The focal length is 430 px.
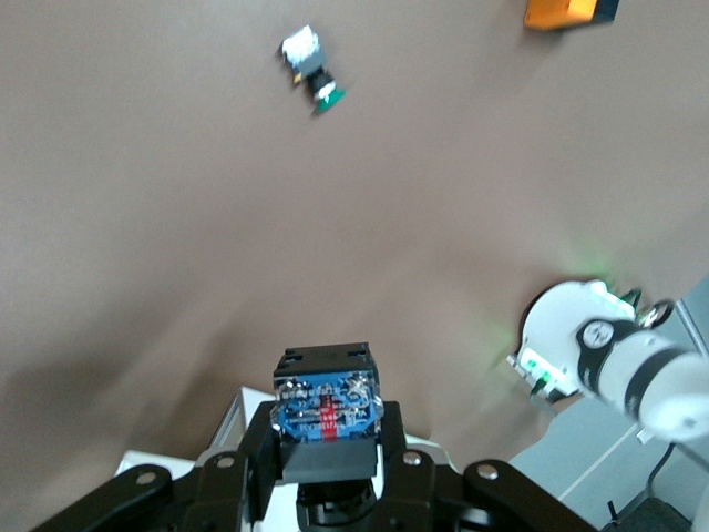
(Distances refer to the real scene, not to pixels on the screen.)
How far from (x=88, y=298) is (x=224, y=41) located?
321 mm

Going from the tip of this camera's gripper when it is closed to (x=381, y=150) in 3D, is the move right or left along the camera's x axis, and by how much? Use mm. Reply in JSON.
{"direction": "right", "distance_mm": 41}

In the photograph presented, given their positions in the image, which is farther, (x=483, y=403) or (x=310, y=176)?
(x=483, y=403)

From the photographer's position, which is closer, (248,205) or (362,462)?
(362,462)

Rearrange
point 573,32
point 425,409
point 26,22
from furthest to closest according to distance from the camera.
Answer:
1. point 425,409
2. point 573,32
3. point 26,22

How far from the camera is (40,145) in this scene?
16.60 inches

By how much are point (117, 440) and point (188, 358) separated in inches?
5.81

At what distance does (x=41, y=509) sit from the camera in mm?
555

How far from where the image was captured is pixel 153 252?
48.9cm

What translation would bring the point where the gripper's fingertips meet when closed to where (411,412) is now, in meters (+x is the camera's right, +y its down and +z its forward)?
(0.099, 0.176, 0.531)

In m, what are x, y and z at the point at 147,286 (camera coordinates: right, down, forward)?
(-0.245, 0.022, 0.500)

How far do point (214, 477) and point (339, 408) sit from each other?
0.149 ft

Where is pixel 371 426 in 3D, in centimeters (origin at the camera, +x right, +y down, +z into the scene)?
(0.5, 5.3, 14.2)

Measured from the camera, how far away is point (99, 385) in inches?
20.56

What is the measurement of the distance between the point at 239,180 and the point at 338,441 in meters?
0.403

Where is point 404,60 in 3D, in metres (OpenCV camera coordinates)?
(0.056, -0.243, 0.499)

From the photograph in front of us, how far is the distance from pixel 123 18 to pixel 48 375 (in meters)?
0.402

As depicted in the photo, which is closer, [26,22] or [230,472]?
[230,472]

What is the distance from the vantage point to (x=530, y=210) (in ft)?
2.060

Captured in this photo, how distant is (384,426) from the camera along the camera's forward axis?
0.456ft

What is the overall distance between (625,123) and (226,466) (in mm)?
719

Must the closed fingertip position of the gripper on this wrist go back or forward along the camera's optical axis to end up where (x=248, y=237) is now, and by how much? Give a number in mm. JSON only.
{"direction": "forward", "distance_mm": 352}

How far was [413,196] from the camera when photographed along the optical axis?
1.849ft

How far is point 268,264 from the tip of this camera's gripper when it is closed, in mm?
390

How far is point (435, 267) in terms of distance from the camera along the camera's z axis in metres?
0.613

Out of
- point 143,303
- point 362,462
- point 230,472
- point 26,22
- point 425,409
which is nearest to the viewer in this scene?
point 230,472

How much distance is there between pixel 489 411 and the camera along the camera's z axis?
752 mm
